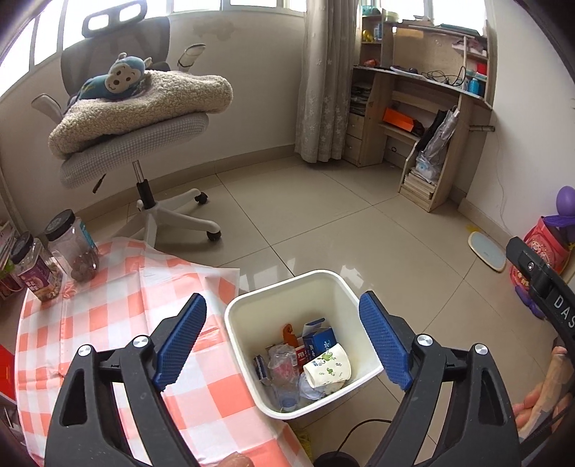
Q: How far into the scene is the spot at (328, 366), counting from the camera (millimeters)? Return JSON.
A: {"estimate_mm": 369}
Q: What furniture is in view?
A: An office chair, a wooden desk with shelves, and a cloth-covered table.
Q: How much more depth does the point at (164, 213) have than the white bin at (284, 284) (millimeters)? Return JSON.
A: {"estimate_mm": 383}
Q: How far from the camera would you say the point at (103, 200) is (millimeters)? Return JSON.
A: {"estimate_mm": 1005}
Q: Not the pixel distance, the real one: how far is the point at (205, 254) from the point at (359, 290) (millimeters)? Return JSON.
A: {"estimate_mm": 575}
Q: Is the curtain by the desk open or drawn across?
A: The curtain is open, gathered to one side.
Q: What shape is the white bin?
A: The white bin is rectangular with rounded corners.
